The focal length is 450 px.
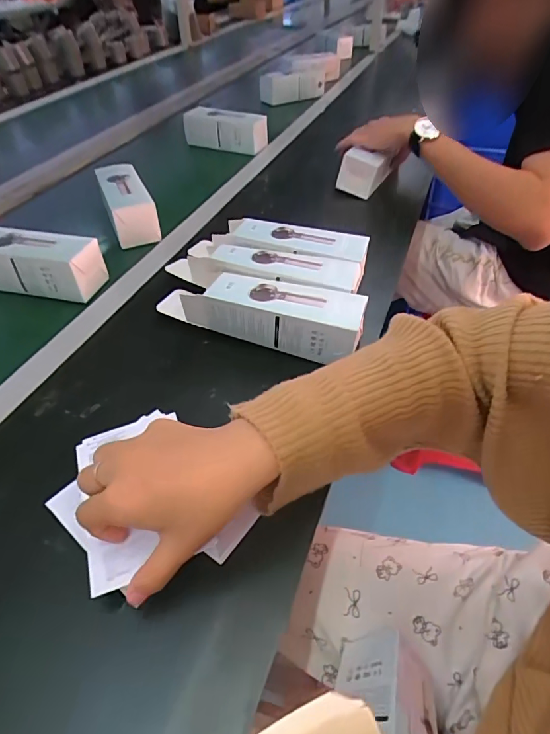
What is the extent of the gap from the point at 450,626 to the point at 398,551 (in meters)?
0.078

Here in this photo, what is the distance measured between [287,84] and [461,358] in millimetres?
1070

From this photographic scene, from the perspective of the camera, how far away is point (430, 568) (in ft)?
1.483

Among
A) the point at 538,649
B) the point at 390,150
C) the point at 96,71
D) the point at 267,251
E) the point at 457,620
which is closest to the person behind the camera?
the point at 538,649

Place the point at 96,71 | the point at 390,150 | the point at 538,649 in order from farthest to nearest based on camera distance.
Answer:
the point at 96,71
the point at 390,150
the point at 538,649

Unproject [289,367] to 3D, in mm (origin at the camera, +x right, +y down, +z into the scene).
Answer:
(16, 0, 483)

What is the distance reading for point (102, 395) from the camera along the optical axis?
0.445m

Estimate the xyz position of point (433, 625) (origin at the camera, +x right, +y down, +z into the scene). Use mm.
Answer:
(149, 243, 418)

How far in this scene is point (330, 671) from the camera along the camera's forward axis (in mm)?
445

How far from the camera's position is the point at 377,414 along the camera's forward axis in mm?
313

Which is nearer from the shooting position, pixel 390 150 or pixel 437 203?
pixel 390 150

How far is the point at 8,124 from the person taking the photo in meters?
1.163

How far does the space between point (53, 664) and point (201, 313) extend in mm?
323

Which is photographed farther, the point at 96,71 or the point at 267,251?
the point at 96,71

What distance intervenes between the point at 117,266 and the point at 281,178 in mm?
401

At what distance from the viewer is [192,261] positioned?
50.5 cm

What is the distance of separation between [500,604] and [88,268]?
56.2 centimetres

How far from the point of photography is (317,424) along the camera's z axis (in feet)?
0.937

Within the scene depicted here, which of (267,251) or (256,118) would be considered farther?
(256,118)

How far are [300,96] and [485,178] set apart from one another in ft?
2.441

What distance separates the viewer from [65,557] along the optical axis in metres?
0.332

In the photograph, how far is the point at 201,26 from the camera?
175.3 cm

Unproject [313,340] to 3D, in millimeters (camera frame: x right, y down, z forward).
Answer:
(39, -27, 453)
